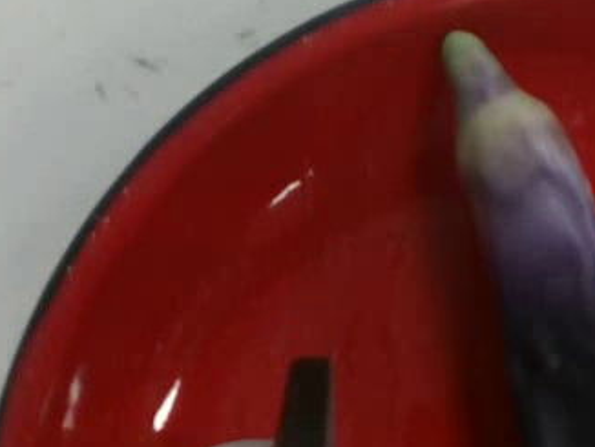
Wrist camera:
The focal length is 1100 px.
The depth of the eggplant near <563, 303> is 8.6 in.
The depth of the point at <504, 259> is 8.9 in.
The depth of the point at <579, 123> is 9.6 in.
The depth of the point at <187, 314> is 10.0 in.
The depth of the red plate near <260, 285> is 10.1 in.
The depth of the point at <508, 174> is 8.7 in.
